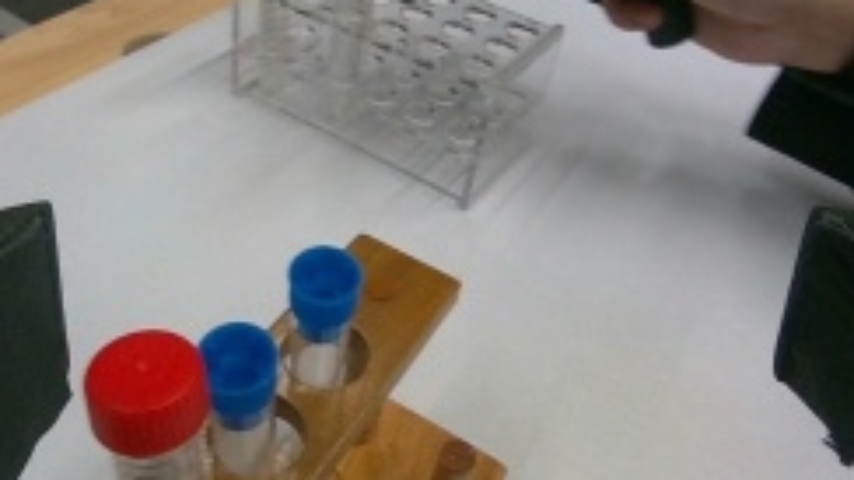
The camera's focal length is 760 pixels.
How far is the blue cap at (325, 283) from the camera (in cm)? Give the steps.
Physical size ≈ 1.8 cm
Edge pixels: (325, 247), (325, 327)
Size in pixels = 327 − 247 = 80 px
Depth = focal length × physical size / size in pixels = 760 × 1.8 / 80 = 17.1 cm
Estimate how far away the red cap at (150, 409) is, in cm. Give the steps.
Physical size ≈ 2.1 cm
Edge pixels: (136, 335), (159, 452)
Size in pixels = √((159 − 136)² + (452 − 335)²) = 119 px
Depth = focal length × physical size / size in pixels = 760 × 2.1 / 119 = 13.4 cm
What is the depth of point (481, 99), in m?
0.345
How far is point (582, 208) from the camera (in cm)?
39.0
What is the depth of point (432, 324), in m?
0.211
